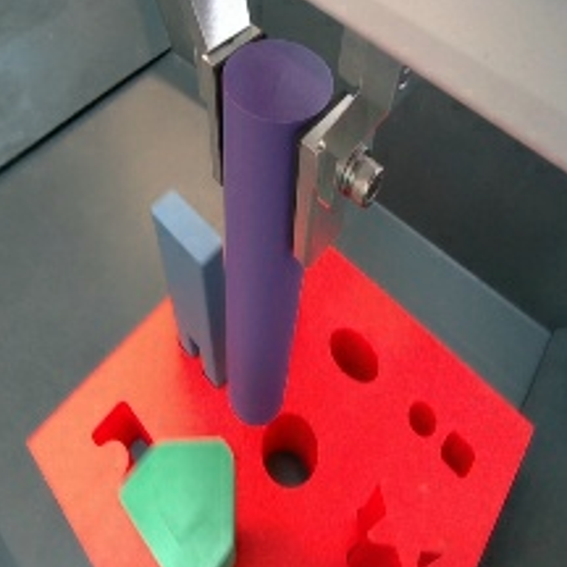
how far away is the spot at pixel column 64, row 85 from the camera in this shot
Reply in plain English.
It's roughly 45.1 cm from the lens.

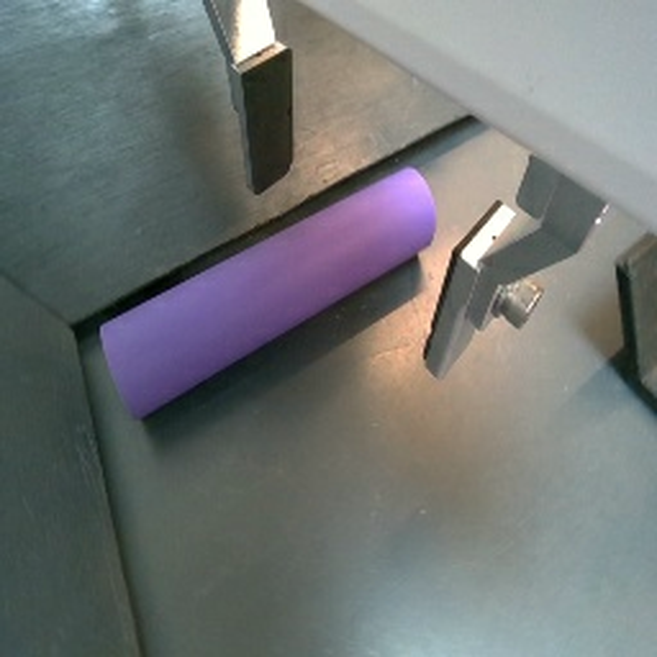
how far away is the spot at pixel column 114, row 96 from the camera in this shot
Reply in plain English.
It's roughly 18.4 cm from the lens.

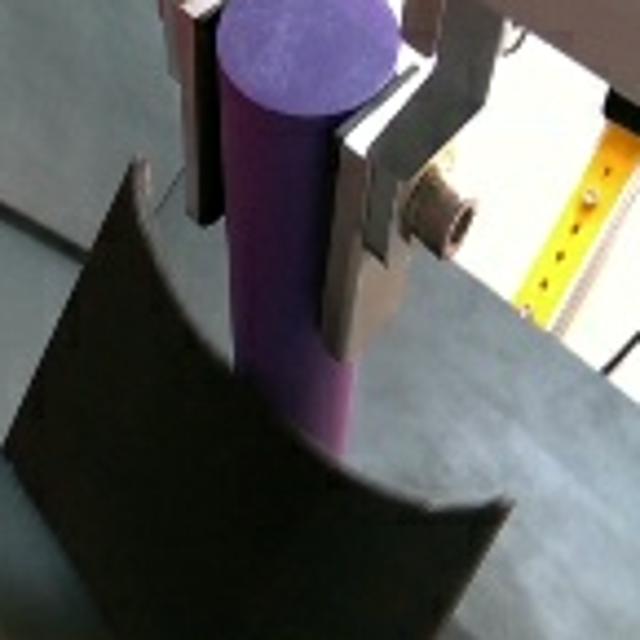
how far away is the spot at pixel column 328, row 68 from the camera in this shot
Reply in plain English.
It's roughly 11.8 cm from the lens.

